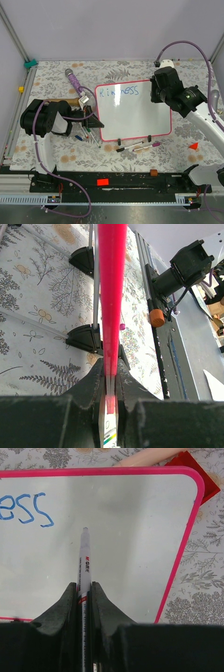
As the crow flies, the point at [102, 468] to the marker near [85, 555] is 94 mm.
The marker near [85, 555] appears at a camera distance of 142 mm.
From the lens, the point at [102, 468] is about 188 mm away.
